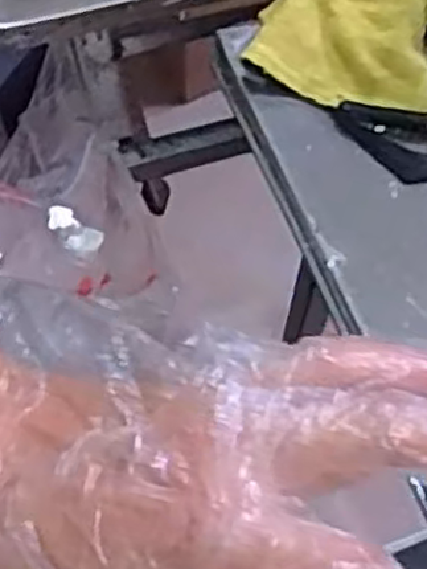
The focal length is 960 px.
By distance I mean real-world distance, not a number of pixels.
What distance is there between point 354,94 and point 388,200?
0.063 metres

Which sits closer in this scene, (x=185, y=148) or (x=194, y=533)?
(x=194, y=533)

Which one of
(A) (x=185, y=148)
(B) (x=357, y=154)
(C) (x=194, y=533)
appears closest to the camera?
(C) (x=194, y=533)

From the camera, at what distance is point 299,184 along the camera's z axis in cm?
52.0

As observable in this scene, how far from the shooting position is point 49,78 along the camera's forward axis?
68.2 cm

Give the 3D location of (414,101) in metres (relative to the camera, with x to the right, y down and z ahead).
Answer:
(0.110, -0.100, 0.518)

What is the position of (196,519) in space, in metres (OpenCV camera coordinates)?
(-0.004, 0.056, 0.241)

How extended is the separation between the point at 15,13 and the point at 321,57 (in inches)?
6.92

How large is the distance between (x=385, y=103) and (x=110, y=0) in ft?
0.551

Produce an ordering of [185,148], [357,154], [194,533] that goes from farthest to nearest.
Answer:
[185,148], [357,154], [194,533]

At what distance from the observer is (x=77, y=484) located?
255 mm

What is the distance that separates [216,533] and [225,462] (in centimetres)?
1.7

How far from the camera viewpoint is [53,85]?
0.688 metres

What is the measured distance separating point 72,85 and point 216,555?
0.510 m

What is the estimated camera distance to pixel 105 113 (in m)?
0.703

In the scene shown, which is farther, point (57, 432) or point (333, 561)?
point (57, 432)

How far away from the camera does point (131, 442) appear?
257 millimetres

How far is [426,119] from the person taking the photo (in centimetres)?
52.0

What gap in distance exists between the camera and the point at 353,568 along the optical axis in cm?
24.0

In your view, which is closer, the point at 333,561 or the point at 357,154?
the point at 333,561

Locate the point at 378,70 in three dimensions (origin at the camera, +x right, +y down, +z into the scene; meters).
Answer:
(0.091, -0.118, 0.520)

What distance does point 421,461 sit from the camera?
252 millimetres

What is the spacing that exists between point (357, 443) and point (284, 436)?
0.062ft
